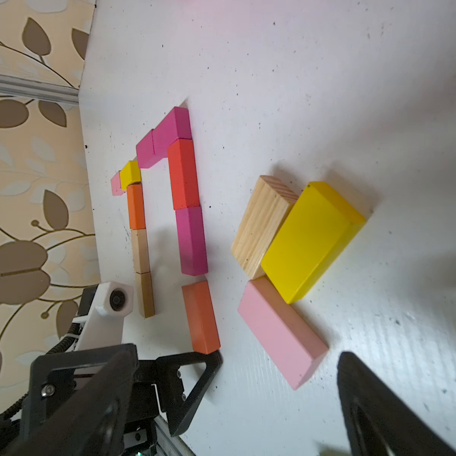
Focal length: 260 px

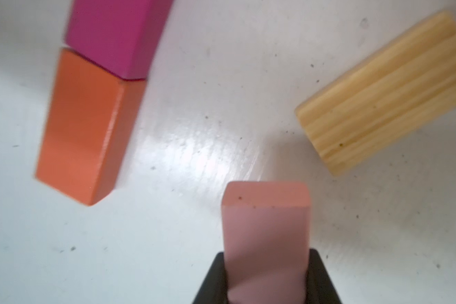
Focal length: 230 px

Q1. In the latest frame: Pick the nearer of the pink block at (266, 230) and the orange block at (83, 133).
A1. The nearer one is the pink block.

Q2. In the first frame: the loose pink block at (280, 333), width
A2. roughly 0.031 meters

